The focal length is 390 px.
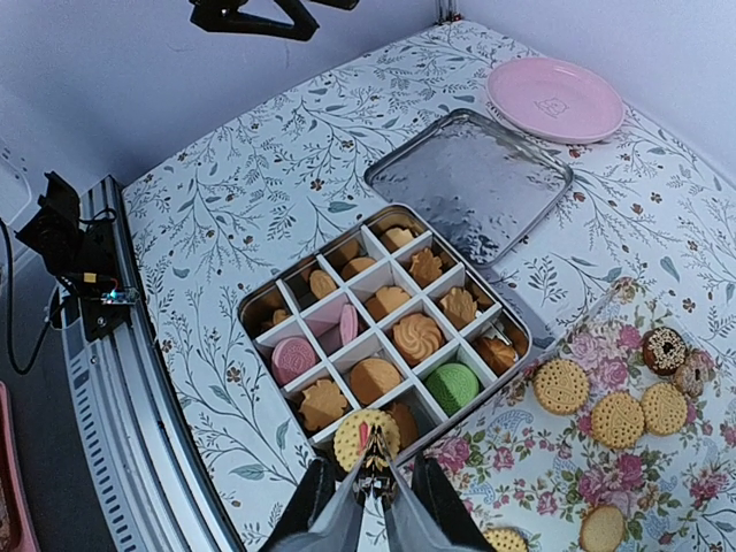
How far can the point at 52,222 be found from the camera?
32.2 cm

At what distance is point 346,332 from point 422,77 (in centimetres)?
43.3

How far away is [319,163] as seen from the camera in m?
0.475

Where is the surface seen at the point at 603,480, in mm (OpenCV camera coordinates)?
(188, 166, 247)

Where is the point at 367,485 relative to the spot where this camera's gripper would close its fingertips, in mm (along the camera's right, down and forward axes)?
(-2, -6, -16)

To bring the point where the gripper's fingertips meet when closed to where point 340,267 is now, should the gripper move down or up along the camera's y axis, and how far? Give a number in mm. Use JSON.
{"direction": "up", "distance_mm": 58}

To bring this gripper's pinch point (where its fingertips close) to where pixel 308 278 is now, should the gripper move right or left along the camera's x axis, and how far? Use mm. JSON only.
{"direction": "left", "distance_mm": 55}

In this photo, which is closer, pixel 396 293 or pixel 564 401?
pixel 564 401

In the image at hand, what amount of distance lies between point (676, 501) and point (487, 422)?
193 millimetres

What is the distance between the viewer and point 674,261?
333mm

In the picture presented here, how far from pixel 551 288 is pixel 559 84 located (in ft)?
1.145

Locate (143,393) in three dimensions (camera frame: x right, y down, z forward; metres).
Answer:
(-0.236, 0.125, 0.349)

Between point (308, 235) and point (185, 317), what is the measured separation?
162 mm

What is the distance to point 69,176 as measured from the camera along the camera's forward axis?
51.5cm

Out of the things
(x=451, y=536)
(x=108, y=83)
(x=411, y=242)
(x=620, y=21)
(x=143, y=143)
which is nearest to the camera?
(x=451, y=536)

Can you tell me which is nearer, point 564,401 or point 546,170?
point 564,401

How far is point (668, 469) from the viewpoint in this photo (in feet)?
0.774

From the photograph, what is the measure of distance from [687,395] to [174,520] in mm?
481

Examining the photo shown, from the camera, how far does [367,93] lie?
54.2cm

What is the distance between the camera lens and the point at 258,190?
470mm

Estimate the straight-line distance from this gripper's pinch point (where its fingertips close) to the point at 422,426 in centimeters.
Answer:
20.2

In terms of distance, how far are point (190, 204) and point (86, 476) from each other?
1.186 feet

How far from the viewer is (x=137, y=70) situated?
47.5 centimetres

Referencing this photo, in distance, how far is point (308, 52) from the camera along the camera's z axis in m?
0.624

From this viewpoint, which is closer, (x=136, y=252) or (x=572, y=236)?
(x=572, y=236)

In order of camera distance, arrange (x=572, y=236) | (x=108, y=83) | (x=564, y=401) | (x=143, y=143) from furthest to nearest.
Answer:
(x=143, y=143) → (x=108, y=83) → (x=572, y=236) → (x=564, y=401)

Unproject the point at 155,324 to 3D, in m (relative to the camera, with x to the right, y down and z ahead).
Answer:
(-0.237, 0.057, 0.390)
